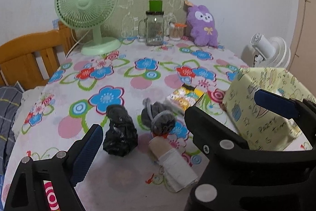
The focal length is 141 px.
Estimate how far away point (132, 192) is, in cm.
15.3
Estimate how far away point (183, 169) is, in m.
0.164
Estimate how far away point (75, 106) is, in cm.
28.1
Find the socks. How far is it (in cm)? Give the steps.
Pixel: (159, 118)
Edges: (145, 106), (172, 129)
Size in the image = √((172 - 145)² + (129 - 106)²) = 35 px
Real size ≈ 5.9 cm
Distance = focal length × real size / size in the image = 141 × 5.9 / 35 = 23.8 cm
